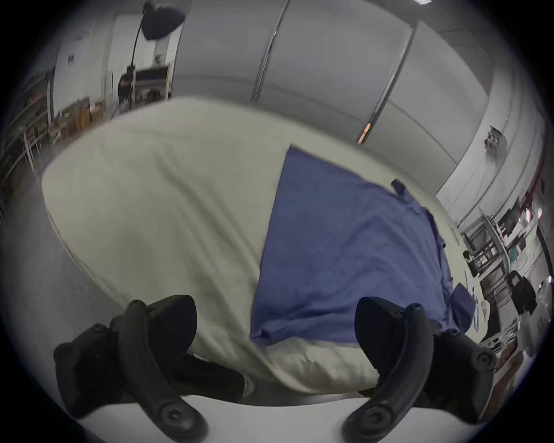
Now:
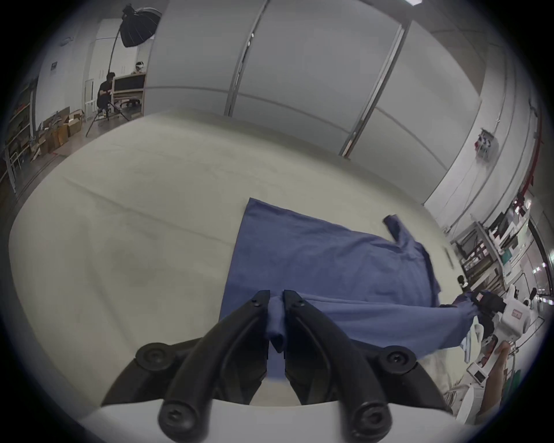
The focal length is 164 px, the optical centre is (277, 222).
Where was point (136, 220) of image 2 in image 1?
[210, 139]
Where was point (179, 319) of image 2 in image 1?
[251, 184]
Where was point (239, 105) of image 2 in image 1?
[265, 93]
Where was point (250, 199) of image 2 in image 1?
[291, 145]
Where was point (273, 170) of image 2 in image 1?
[304, 133]
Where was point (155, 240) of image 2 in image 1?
[229, 149]
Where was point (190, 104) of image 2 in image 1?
[220, 91]
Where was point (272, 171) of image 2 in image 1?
[303, 134]
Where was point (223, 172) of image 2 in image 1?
[269, 128]
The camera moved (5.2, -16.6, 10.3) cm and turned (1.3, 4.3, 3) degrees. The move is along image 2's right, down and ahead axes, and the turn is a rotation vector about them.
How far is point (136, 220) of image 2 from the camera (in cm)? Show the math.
In image 1: (210, 139)
Lens distortion: too large to triangulate
Estimated depth: about 20.8 cm
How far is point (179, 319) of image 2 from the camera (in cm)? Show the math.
In image 1: (251, 184)
Lens distortion: too large to triangulate
Estimated depth: about 15.0 cm
